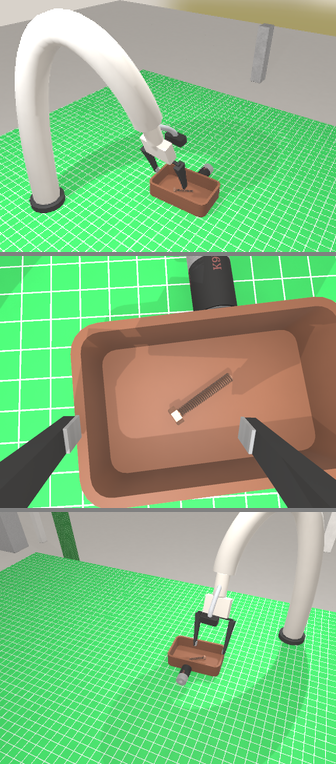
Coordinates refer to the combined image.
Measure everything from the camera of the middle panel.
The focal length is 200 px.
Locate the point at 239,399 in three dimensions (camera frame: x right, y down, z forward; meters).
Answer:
(0.058, 0.014, 0.160)

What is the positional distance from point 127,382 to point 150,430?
0.140 ft

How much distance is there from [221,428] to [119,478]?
86 millimetres

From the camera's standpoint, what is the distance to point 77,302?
0.172m

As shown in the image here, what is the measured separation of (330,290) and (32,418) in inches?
10.89

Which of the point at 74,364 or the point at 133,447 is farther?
the point at 133,447

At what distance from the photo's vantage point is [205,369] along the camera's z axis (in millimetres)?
162

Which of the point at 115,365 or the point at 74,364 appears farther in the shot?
the point at 115,365

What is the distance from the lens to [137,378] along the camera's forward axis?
0.161 m

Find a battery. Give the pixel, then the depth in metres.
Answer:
[211,282], 0.139 metres

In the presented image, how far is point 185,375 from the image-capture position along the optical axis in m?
0.162

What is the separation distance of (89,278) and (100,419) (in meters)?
0.124

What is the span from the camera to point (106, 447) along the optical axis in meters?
0.149

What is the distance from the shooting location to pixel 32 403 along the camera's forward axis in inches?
6.39

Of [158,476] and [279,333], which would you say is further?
[279,333]

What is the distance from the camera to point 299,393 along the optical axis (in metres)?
0.160

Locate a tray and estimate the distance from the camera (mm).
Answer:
(180, 366), 163 mm

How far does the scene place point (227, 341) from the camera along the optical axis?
0.165 metres

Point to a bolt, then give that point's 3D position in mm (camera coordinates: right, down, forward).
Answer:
(199, 399), at (24, 13, 150)

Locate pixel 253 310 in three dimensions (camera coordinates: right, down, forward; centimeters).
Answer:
(5.4, -4.5, 12.5)
